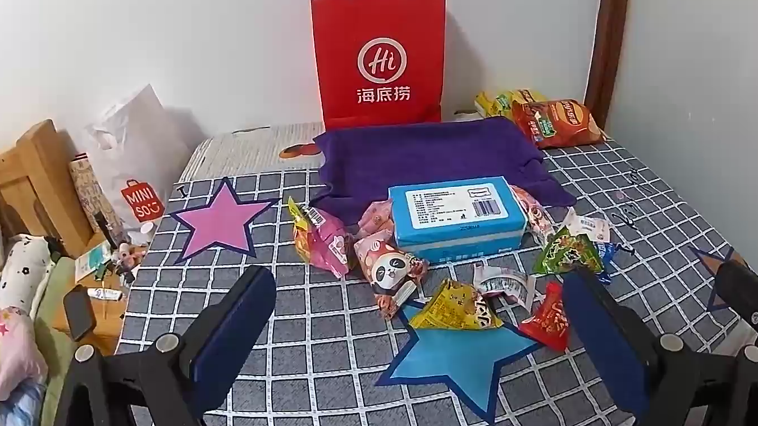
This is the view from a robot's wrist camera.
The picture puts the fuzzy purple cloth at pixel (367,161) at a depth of 58.2 cm.
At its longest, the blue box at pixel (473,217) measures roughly 15.4 cm.
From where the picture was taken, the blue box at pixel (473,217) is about 39.8 cm away.
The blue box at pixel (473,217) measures 10.0 cm across.
